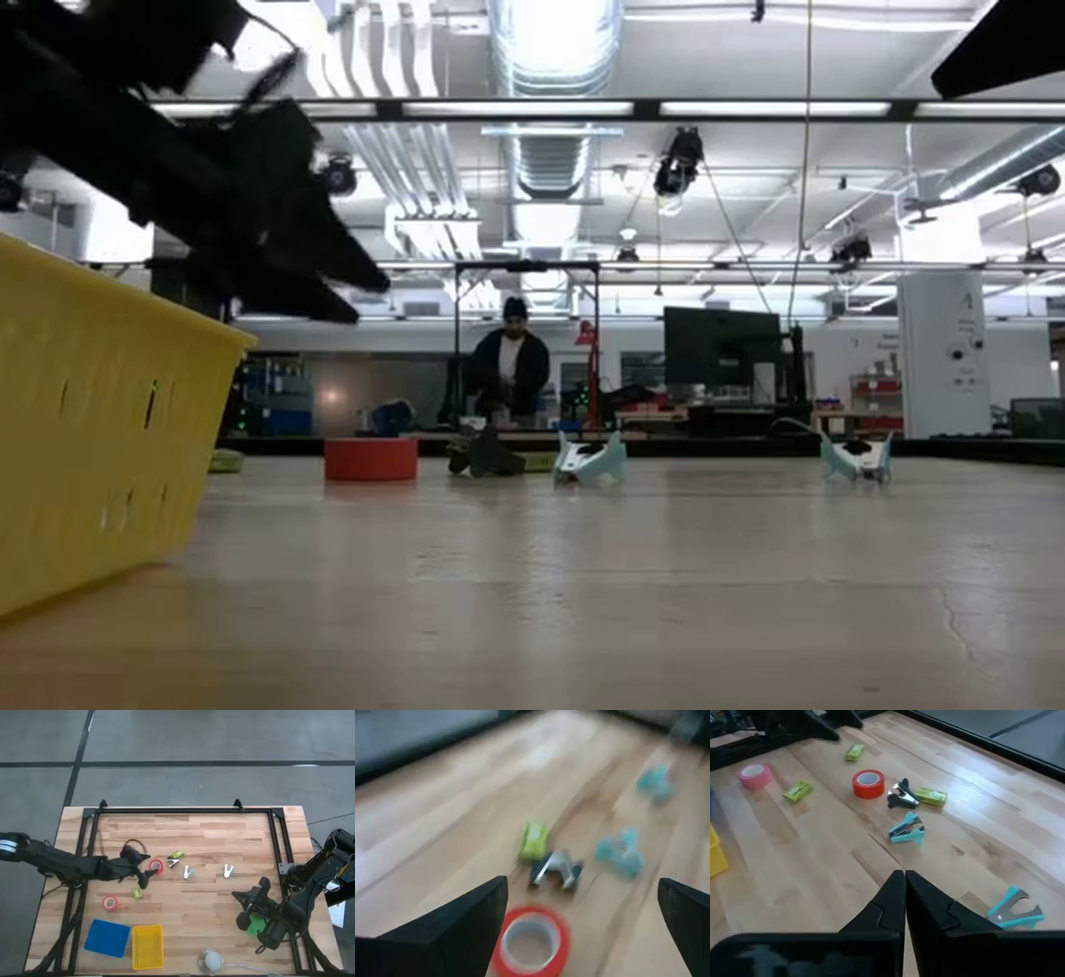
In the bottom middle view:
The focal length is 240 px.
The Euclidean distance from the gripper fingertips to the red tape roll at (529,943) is 0.128 m.
